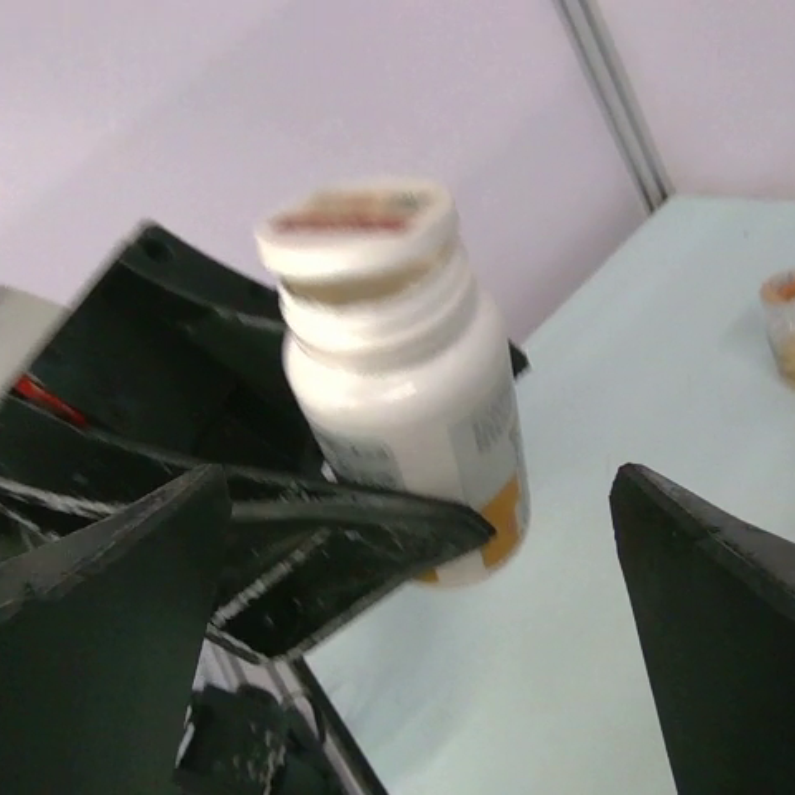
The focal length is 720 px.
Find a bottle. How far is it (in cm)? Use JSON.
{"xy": [401, 363], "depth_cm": 13.8}
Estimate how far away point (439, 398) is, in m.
0.142
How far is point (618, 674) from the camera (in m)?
0.499
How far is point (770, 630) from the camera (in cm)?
8.3
